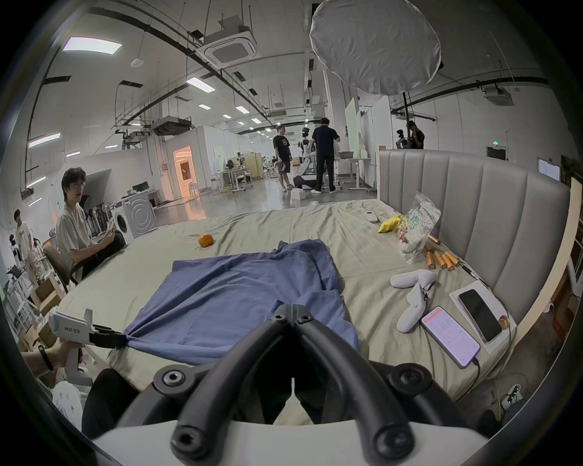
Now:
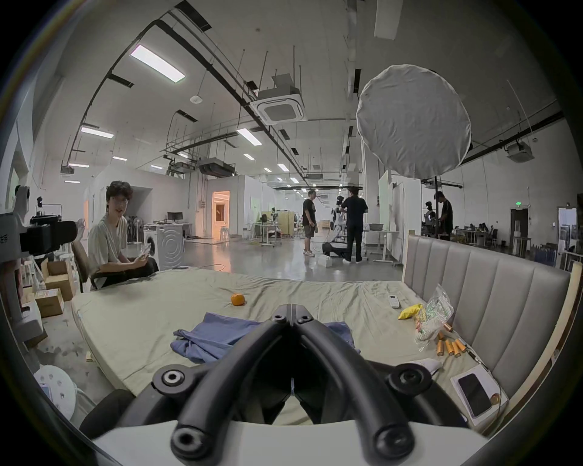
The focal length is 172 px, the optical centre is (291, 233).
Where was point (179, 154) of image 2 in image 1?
[131, 124]
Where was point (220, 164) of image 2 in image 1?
[175, 121]
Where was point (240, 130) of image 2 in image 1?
[189, 80]
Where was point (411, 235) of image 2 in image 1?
[382, 151]
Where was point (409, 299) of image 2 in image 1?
[387, 214]
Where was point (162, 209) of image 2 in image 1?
[126, 185]
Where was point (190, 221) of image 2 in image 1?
[156, 187]
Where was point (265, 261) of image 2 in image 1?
[239, 206]
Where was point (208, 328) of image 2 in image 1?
[177, 275]
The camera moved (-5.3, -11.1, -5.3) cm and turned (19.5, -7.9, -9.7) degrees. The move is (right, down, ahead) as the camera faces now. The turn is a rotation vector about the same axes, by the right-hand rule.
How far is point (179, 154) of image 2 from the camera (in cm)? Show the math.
In image 1: (131, 124)
Lens distortion: too large to triangulate
Depth by eye ≈ 634.7 cm
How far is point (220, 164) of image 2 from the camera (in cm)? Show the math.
In image 1: (175, 121)
Lens distortion: too large to triangulate
Depth by eye ≈ 673.1 cm
